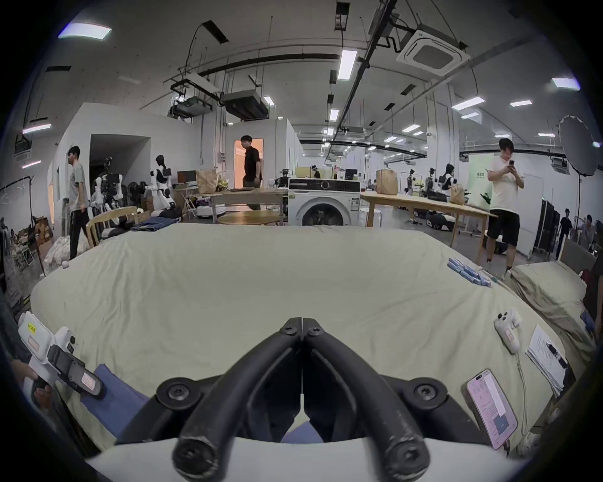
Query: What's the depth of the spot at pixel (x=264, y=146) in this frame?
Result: ~5.61 meters
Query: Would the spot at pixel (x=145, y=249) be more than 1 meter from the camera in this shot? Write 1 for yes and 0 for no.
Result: 0
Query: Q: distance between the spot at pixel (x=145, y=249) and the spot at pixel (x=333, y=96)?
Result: ~8.67 meters
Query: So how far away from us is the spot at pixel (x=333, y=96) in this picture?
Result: ~6.10 meters
